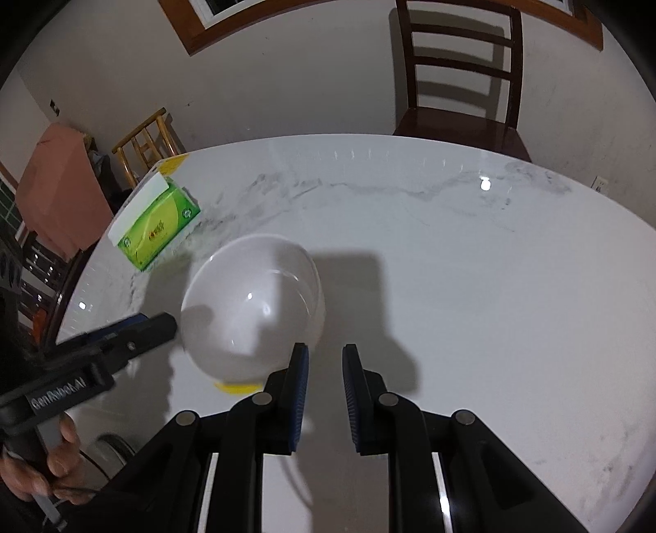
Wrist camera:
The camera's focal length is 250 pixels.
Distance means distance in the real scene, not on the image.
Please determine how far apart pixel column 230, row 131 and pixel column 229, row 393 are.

Approximately 122.2 cm

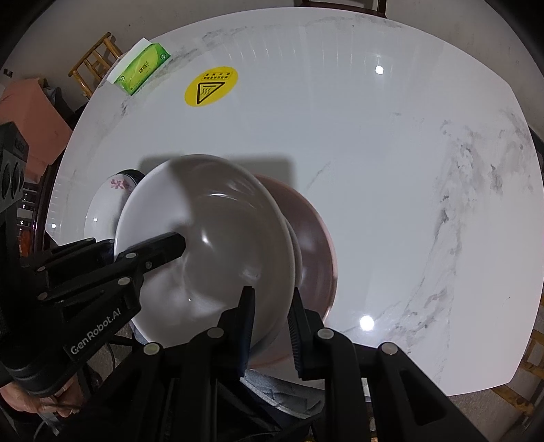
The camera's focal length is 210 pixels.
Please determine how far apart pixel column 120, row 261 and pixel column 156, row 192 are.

Approximately 4.7 cm

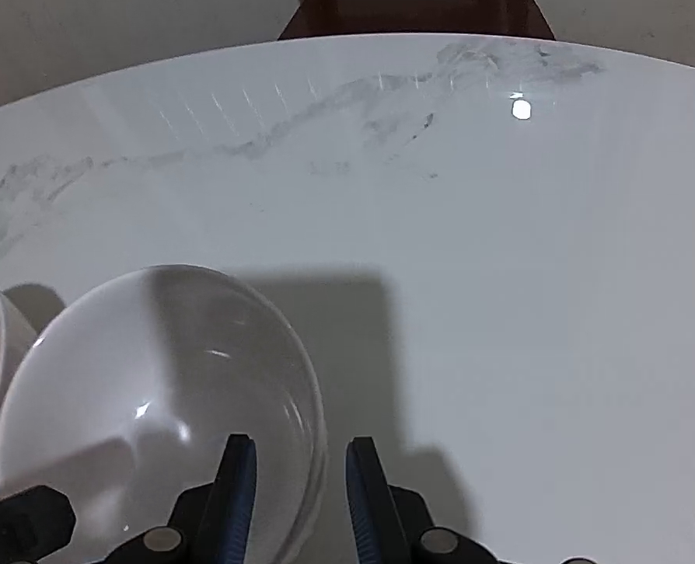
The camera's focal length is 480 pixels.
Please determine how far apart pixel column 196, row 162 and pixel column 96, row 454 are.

Approximately 17.6 cm

